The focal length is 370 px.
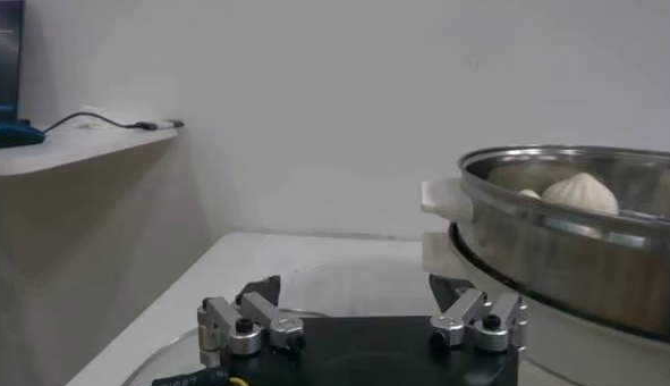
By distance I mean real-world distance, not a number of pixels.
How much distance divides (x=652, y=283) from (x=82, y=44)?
0.887 meters

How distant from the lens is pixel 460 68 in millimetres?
618

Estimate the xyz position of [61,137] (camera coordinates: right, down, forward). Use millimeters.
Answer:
(-417, -84, 565)

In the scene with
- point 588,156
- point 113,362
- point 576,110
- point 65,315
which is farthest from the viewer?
point 65,315

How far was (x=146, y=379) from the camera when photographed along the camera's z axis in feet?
1.257

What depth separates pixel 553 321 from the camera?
257 mm

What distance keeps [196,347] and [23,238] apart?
0.683 m

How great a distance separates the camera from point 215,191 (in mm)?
743

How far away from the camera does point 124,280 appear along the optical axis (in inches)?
32.80

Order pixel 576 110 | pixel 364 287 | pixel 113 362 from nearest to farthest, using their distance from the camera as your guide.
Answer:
pixel 113 362 < pixel 364 287 < pixel 576 110

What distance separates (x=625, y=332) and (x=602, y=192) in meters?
0.205

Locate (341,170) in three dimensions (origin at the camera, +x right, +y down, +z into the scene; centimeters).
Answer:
(1.2, -4.1, 69.8)

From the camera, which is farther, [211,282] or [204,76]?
[204,76]

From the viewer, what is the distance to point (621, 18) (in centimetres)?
56.4

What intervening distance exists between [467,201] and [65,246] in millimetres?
886

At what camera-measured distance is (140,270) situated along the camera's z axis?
0.820 meters

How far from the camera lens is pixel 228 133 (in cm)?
70.7

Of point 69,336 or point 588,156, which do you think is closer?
point 588,156

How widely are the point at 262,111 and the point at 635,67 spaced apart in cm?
61.9

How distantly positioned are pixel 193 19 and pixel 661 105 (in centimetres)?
79.5

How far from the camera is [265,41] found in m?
0.652

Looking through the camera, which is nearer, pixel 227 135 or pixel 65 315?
pixel 227 135

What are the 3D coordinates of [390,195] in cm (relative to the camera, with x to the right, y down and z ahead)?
(10.4, 0.5, 69.8)
